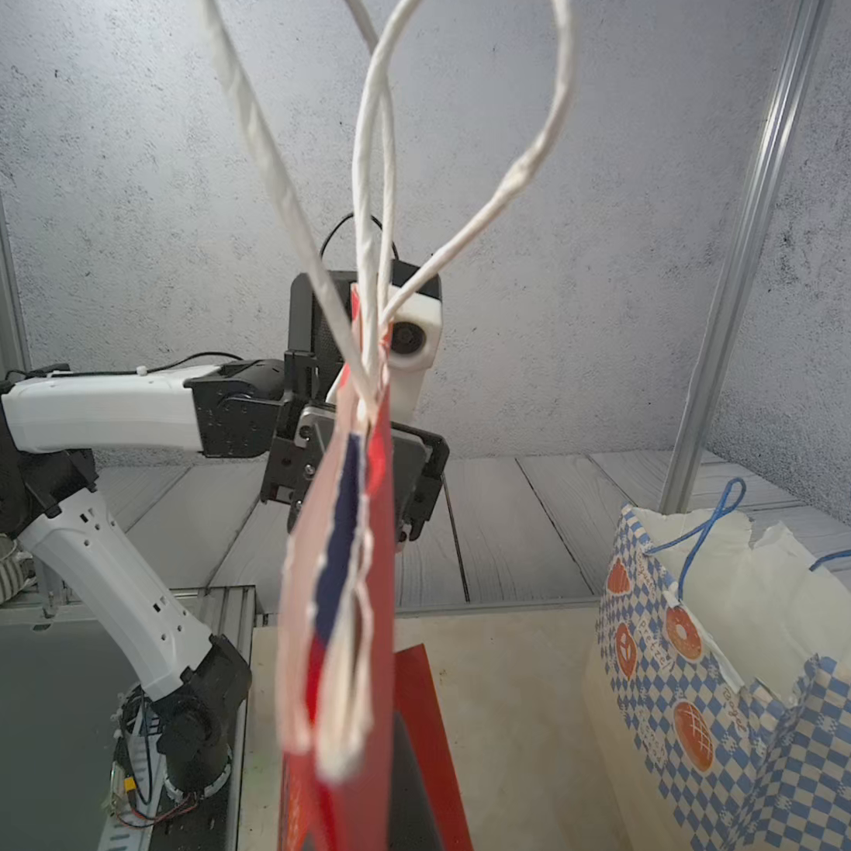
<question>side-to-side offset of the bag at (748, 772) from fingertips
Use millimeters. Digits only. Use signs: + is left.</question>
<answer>-269</answer>
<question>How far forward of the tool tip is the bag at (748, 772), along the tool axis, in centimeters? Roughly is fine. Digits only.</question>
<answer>17</answer>
